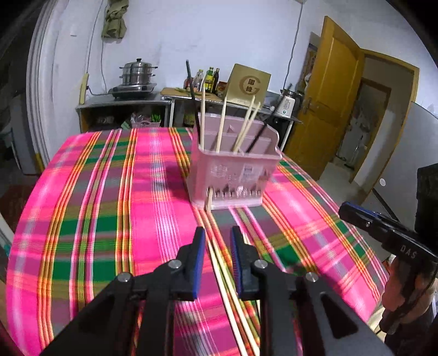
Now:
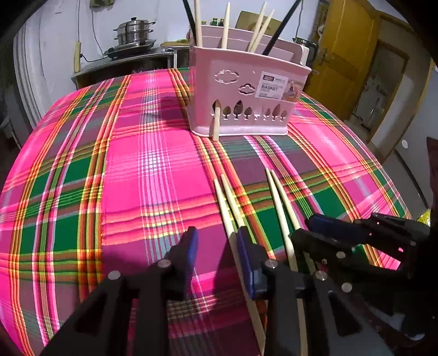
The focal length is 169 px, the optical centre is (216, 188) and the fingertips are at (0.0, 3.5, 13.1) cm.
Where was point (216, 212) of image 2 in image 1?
[209, 262]
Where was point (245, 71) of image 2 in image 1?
[232, 165]
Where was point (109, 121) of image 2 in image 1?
[126, 183]
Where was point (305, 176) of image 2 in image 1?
[271, 238]
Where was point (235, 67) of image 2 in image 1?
[225, 163]
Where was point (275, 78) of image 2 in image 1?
[253, 168]
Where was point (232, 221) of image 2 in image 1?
[219, 269]
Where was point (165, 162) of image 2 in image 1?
[175, 228]
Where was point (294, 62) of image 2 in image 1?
[269, 151]
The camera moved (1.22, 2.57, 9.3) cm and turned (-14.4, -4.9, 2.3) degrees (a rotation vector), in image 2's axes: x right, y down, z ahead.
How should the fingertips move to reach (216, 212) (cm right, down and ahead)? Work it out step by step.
Match in image 1: (209, 262)
Lens distortion: small
Without the rotation = (209, 262) rotated by (14.4, 4.9, -2.3) degrees = (225, 215)
Shift in x = 225 - 216 = 9 px, too small to triangulate
Depth ≈ 14.1 cm
Right of the camera = (x - centre x) × depth / focal length = (216 - 216) × 14.1 / 169 = 0.0 cm
Down from the camera = (y - centre y) × depth / focal length = (212 - 188) × 14.1 / 169 = 2.0 cm
From the fingertips = (right, down, depth) - fingertips = (0.0, 2.0, 14.1) - (0.0, 3.5, 13.1) = (0.0, -1.5, 1.0) cm
Between the fingers? maybe
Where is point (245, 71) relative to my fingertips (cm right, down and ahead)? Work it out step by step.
Match in image 1: (232, 165)
Lens distortion: too large to triangulate
Depth ≈ 14.4 cm
Right of the camera ≈ 3.0 cm
Down from the camera ≈ -12.2 cm
From the fingertips = (right, down, depth) - fingertips = (3.0, -12.2, 14.4) - (0.0, 3.5, 13.1) = (3.0, -15.7, 1.3) cm
Between the fingers? no
